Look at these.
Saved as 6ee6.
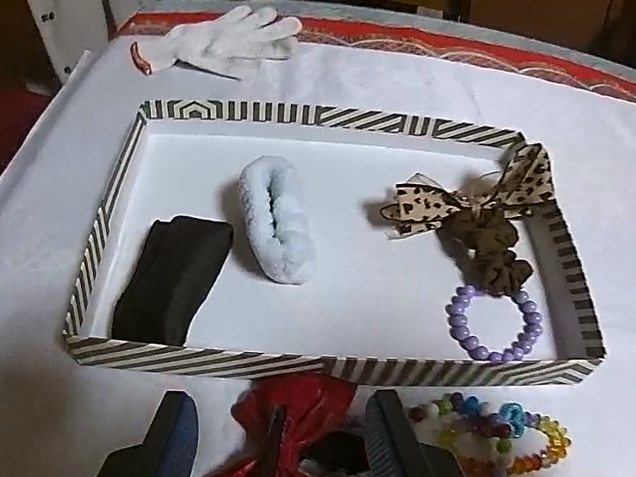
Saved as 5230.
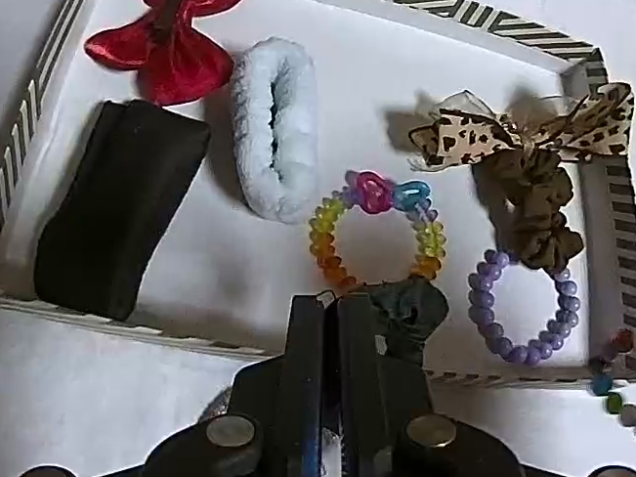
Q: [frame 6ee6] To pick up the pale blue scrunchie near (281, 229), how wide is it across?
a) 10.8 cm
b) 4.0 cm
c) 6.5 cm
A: b
